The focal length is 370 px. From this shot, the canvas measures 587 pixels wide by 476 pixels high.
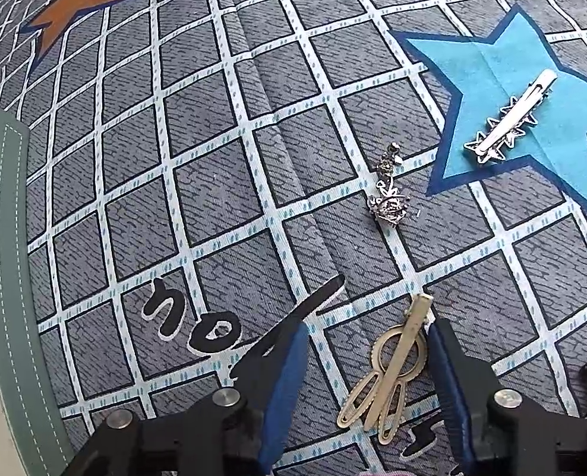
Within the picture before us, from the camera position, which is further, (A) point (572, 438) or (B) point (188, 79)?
(B) point (188, 79)

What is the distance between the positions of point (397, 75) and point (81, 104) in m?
0.181

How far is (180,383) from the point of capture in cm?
13.5

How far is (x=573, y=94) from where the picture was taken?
133 millimetres

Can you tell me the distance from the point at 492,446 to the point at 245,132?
0.477 ft

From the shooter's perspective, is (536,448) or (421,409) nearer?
(536,448)

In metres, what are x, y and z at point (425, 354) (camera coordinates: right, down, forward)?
(0.045, 0.042, 0.120)

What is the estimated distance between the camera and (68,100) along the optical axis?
7.45 inches

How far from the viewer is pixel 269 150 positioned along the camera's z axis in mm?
151

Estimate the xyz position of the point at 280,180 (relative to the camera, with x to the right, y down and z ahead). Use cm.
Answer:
(-0.6, -2.3, 14.6)

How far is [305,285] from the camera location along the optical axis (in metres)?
0.134

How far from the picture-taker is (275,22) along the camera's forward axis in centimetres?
17.2

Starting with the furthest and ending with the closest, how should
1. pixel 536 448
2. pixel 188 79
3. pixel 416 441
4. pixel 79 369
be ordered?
pixel 188 79
pixel 79 369
pixel 416 441
pixel 536 448

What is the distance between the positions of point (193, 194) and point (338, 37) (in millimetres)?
103

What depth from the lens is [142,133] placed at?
0.168 meters

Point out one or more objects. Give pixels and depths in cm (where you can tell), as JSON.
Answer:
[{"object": "gold rabbit-shaped hair clip", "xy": [388, 370], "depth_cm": 12.1}, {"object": "jewelry tray", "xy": [8, 304]}, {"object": "silver earring", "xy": [391, 191], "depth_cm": 13.4}, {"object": "silver star hair clip", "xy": [513, 120], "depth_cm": 12.9}]

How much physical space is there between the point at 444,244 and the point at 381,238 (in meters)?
0.024

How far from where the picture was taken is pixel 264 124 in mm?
155
